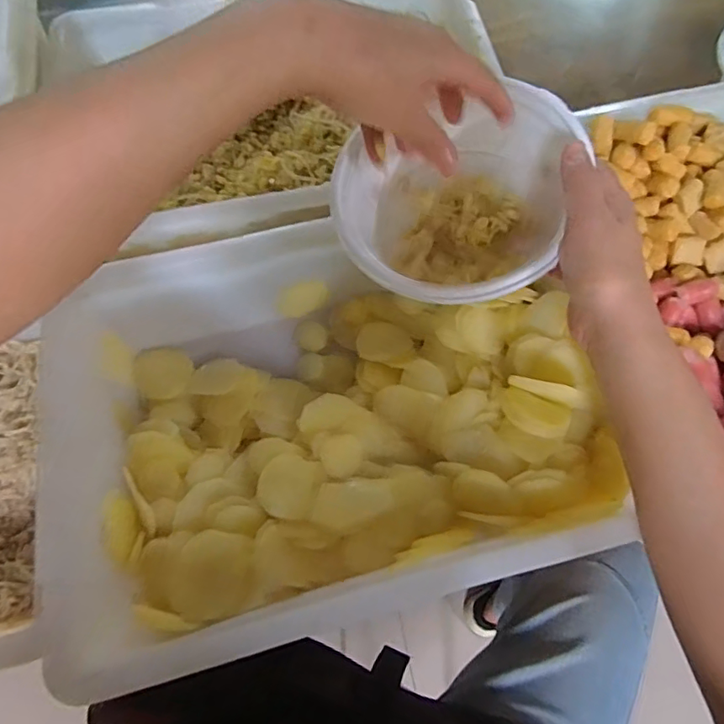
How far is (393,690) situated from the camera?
0.548 m

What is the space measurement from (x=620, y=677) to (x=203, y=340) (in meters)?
0.515

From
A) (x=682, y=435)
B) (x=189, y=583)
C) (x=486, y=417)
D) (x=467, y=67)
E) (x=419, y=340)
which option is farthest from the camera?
(x=419, y=340)

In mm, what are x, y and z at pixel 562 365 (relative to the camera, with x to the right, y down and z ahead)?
(152, 2, 403)

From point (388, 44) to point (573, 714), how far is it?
1.911 feet

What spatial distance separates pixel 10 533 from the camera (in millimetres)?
417

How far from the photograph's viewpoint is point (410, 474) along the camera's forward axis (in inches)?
15.17

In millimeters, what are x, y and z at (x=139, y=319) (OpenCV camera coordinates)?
(-173, -34, 431)

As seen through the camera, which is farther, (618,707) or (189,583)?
(618,707)

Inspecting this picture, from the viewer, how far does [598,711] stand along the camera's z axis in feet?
1.683

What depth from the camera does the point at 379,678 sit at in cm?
56.0

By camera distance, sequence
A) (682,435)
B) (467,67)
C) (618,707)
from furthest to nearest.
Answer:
(618,707)
(467,67)
(682,435)

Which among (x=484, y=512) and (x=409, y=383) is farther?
(x=409, y=383)

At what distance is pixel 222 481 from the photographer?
15.75 inches

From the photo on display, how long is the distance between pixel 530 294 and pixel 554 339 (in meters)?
0.058

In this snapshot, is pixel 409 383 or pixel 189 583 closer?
pixel 189 583

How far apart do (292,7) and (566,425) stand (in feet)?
1.001

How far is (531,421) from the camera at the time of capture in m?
0.383

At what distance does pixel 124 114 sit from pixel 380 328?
0.270m

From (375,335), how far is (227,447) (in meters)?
0.147

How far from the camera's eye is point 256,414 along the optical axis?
0.418 m

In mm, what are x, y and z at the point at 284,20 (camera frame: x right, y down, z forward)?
(-33, -147, 233)

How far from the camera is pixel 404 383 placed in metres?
0.412
